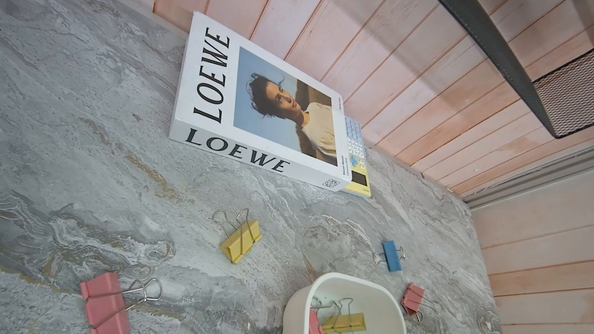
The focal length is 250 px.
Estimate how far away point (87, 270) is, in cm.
22.3
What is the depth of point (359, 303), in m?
0.352
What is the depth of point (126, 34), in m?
0.318
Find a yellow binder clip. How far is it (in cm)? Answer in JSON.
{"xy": [240, 241], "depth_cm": 29.3}
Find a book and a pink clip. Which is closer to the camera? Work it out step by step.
Book: pixel (255, 112), depth ≈ 33.8 cm
Pink clip: pixel (414, 296), depth ≈ 43.9 cm
Depths: 33.8 < 43.9
Answer: book
